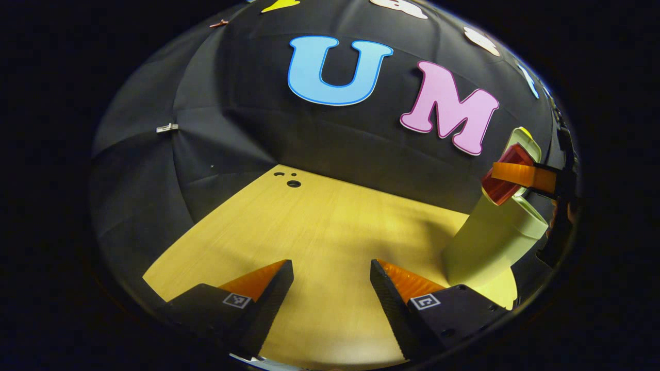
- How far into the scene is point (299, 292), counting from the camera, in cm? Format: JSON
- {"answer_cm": 25.8}
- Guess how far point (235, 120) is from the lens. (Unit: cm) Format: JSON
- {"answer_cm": 53.7}
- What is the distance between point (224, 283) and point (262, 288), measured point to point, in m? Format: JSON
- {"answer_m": 0.242}
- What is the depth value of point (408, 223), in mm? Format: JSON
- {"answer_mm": 525}
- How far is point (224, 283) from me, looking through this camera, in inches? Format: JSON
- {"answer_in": 8.8}
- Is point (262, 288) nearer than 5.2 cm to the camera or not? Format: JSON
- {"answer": false}
